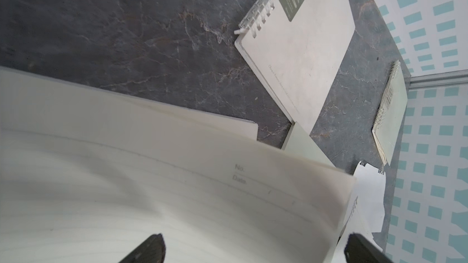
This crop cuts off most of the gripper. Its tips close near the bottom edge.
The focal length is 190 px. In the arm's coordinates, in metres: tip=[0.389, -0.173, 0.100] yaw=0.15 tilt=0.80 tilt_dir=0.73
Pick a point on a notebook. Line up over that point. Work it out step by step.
Notebook: at (296, 29)
Spot straight below the gripper: (188, 200)
Gap right in the image ≈ 0.129 m
Gap up in the image ≈ 0.168 m
Image right, in the arm's axes = (cos(yaw), sin(yaw)) = (cos(0.15), sin(0.15)) = (0.989, 0.149)
Image up, in the arm's axes = (-sin(yaw), cos(yaw)) = (-0.149, 0.989)
Move = gap right × image right + gap up × image up = 0.129 × (0.989, 0.149) + 0.168 × (-0.149, 0.989) = (0.103, 0.185) m
Target = tip + move = (0.389, -0.173) + (0.103, 0.185) = (0.492, 0.012) m
Length of the move = √(0.103² + 0.185²) = 0.212 m
Already lined up (within 0.02 m)? 0.212 ≥ 0.02, so no
